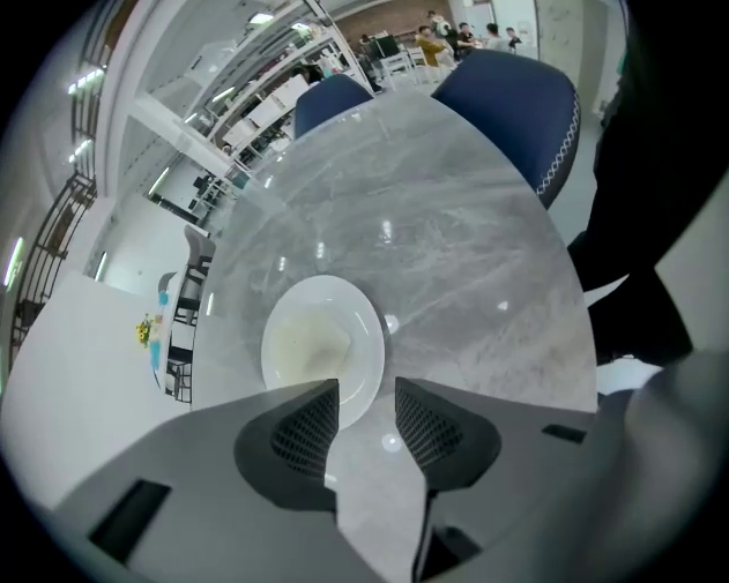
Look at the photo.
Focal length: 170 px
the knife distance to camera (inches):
Not visible.
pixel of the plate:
column 365, row 345
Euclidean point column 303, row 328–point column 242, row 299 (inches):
6
